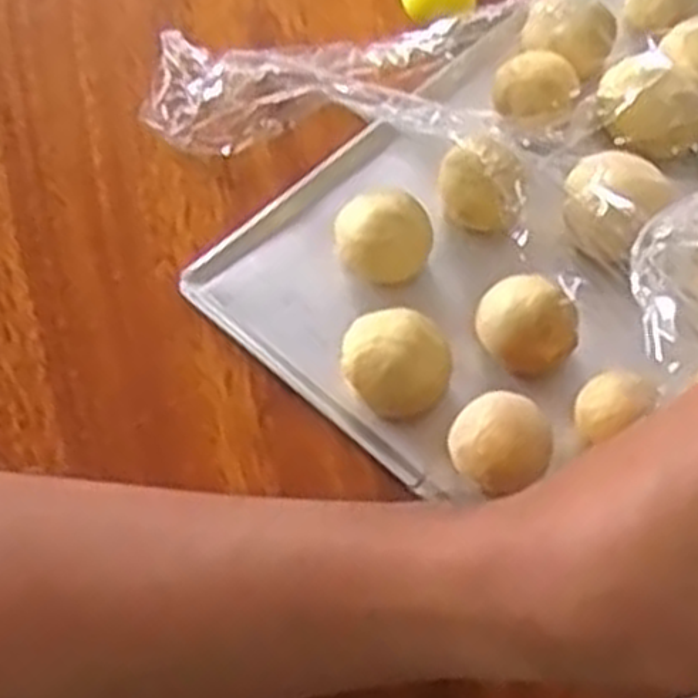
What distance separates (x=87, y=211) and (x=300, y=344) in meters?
0.105

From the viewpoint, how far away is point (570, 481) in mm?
294

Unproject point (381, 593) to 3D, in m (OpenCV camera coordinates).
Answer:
(0.008, 0.062, 0.276)

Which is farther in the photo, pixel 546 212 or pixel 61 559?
pixel 546 212

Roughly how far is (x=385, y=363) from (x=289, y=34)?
19.6cm

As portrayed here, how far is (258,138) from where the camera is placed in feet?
1.460

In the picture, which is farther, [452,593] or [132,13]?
[132,13]

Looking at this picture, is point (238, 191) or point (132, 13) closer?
point (238, 191)

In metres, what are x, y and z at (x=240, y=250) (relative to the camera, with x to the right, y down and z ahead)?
(-0.042, -0.038, 0.425)

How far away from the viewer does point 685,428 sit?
28.1 centimetres

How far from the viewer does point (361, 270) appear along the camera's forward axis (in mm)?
408

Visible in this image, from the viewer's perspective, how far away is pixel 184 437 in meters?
0.385

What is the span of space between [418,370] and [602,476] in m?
0.105

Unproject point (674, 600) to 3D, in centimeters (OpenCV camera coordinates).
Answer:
(7.9, 6.1, 26.1)

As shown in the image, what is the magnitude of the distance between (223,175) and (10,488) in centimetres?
17.9

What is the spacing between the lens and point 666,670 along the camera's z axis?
0.878ft

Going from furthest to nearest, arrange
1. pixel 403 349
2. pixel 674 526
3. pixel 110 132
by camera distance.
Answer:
pixel 110 132 → pixel 403 349 → pixel 674 526

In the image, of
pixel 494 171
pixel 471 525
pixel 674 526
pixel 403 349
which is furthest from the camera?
pixel 494 171

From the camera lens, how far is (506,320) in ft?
1.276

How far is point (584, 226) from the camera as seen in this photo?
405mm

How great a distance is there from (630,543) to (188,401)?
182 millimetres

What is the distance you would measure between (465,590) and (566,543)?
28 millimetres

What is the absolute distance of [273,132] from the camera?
0.445 metres
